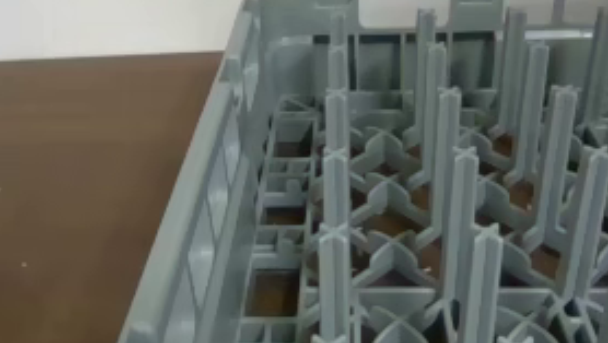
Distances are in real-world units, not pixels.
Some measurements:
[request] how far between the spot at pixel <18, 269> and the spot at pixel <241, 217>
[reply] approximately 13.4 centimetres
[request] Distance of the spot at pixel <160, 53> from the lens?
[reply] approximately 62.7 centimetres
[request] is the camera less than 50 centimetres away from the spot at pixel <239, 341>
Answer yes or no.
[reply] yes
